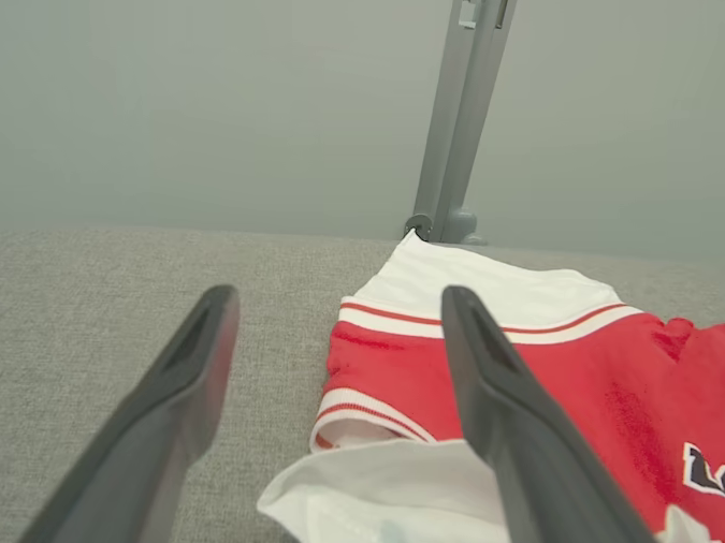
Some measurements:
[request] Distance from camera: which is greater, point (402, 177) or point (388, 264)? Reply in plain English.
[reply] The farther one is point (402, 177).
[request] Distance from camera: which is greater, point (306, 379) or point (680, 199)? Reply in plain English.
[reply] The farther one is point (680, 199).
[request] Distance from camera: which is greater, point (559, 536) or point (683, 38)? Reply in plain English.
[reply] The farther one is point (683, 38).
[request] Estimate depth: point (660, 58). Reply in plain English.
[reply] 62.7 cm or so.
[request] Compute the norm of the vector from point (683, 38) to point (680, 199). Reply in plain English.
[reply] approx 21.5 cm
